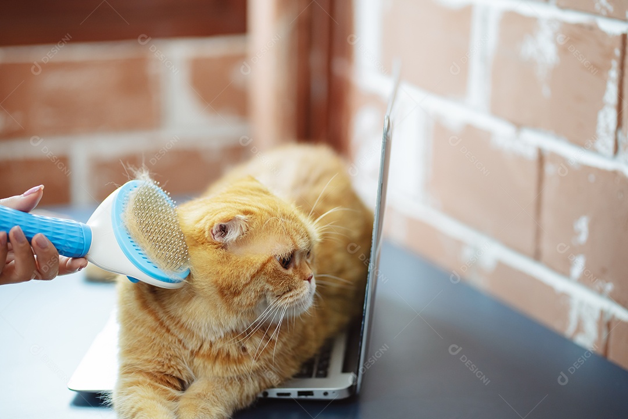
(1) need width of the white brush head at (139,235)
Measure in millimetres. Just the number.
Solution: 101
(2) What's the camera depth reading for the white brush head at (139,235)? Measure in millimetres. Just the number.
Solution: 866
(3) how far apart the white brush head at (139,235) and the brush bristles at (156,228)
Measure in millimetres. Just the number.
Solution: 21
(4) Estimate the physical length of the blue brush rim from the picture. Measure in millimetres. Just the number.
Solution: 88
